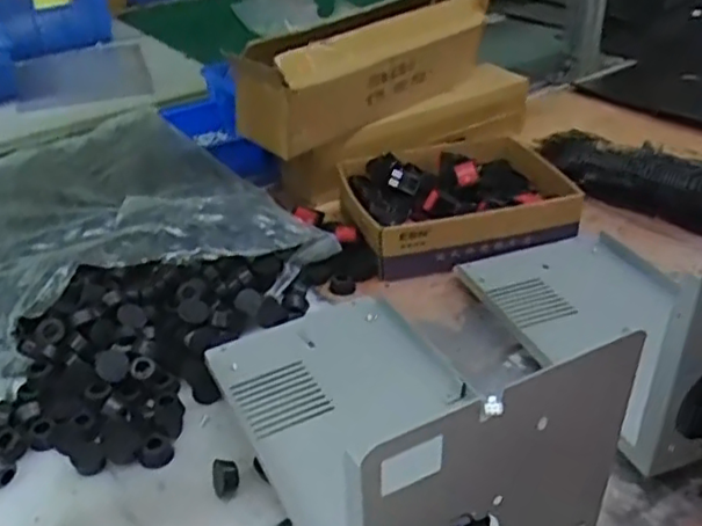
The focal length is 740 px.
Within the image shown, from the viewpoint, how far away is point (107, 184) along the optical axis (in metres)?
0.737

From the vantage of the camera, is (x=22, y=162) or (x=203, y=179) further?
(x=22, y=162)

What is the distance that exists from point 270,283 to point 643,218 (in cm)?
39.1

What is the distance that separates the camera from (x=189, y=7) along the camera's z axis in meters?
1.369

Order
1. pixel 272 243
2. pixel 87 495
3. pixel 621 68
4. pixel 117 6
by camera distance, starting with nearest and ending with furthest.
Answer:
pixel 87 495 < pixel 272 243 < pixel 621 68 < pixel 117 6

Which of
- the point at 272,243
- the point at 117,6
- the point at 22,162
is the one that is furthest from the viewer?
the point at 117,6

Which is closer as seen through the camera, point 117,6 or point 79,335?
point 79,335

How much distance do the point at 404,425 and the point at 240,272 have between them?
209 millimetres

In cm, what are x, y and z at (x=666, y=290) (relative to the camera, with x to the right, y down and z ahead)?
(26.3, 2.3, 62.2)

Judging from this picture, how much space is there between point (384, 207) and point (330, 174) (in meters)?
0.104

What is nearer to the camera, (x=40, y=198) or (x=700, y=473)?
(x=700, y=473)

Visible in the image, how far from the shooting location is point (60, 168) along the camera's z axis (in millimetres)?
794

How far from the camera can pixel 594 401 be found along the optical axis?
18.02 inches

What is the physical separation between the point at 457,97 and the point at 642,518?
1.732 ft

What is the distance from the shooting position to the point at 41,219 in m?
0.680

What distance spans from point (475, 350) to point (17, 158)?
588mm

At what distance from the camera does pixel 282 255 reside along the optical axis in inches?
25.95

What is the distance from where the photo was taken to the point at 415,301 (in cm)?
66.9

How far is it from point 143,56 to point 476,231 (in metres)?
0.798

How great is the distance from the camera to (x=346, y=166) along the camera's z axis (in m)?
0.776

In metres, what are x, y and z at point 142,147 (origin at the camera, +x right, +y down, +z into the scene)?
(-0.228, -0.126, 0.799)

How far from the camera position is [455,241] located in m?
0.686

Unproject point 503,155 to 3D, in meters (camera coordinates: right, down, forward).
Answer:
(0.158, -0.112, 0.774)
